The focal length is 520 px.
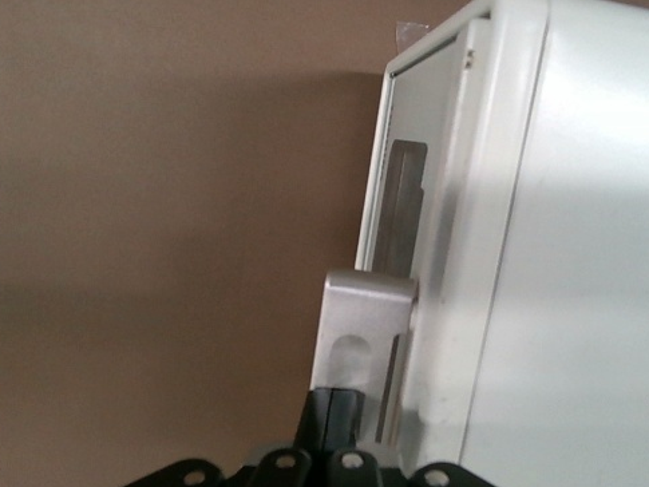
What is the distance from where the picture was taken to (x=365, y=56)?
0.32 meters

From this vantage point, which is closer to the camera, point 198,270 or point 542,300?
point 542,300

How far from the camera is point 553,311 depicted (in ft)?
0.44

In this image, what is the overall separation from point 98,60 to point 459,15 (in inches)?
9.23

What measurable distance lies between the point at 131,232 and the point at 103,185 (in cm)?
3.2

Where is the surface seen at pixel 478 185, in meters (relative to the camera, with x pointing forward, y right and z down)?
(0.129, 0.039, -0.015)

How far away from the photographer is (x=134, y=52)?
0.31 meters

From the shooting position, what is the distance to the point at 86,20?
0.991 ft

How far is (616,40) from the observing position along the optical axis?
0.12m

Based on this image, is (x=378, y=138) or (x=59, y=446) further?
(x=59, y=446)

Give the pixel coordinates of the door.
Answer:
[399, 214]

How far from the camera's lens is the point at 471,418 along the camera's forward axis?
141 millimetres

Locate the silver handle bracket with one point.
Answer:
[368, 307]

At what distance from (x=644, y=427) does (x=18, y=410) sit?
36.2cm

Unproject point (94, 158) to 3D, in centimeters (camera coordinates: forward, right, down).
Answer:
(31.9, -13.7, -5.1)

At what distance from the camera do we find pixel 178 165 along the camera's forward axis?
32.4 cm

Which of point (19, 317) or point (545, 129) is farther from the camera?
point (19, 317)

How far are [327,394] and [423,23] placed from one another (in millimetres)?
252

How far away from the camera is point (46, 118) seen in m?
0.31
